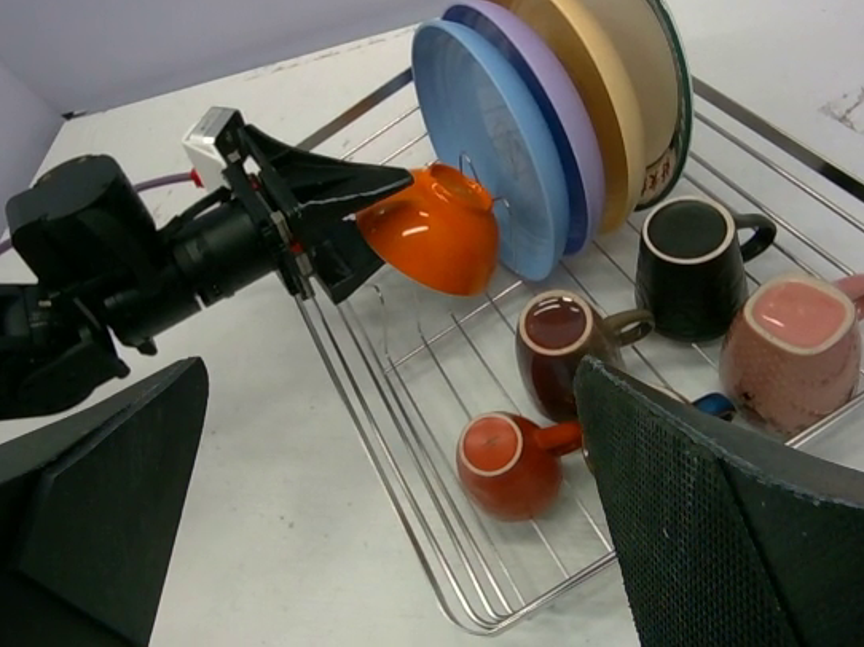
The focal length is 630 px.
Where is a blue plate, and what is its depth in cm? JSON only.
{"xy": [483, 120], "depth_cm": 48.2}
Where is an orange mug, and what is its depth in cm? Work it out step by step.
Position in the image: (509, 456)
Edge pixels: (510, 519), (522, 418)
Size in pixels = sqrt((522 - 510)^2 + (519 - 418)^2) = 102 px
Real size ≈ 6.3 cm
Depth = focal length * real size / size in pixels = 630 * 6.3 / 102 = 38.9 cm
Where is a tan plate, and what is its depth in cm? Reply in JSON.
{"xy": [593, 64], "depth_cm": 36.0}
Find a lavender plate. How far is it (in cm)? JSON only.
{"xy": [561, 105], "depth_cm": 35.5}
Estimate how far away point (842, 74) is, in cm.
49.2
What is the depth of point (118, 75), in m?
0.970
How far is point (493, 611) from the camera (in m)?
0.391
